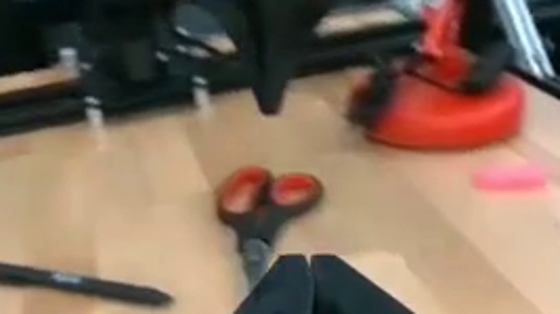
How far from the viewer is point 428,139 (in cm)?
55.4

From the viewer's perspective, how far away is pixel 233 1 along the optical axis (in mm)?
394

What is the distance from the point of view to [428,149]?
0.56 meters

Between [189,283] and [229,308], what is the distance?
3.7 cm

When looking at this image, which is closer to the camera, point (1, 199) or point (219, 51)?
point (1, 199)

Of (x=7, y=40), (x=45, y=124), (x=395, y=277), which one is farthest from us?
(x=7, y=40)

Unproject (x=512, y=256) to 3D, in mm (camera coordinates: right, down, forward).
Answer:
(144, 62, 434)

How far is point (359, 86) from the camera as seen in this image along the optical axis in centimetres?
59.6

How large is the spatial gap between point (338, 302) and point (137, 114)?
60.9cm

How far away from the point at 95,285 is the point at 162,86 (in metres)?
0.30

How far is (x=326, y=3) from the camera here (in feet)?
1.28

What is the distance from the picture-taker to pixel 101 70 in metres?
0.70

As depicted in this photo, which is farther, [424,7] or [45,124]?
[45,124]

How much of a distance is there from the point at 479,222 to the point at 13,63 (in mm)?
729

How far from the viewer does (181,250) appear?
461 mm

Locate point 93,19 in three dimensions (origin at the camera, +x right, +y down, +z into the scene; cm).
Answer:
(-18.2, -13.3, 65.1)

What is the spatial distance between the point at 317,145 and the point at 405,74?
0.322 ft

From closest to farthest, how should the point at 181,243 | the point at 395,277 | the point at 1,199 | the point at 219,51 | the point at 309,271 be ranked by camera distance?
the point at 309,271
the point at 395,277
the point at 181,243
the point at 1,199
the point at 219,51

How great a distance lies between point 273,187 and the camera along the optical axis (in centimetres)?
50.9

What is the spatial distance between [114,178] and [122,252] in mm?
110

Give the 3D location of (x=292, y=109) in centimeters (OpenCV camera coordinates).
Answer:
(1.1, -4.5, 65.6)

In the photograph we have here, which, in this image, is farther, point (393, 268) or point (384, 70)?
point (384, 70)

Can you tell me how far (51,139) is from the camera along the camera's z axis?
63.5 centimetres
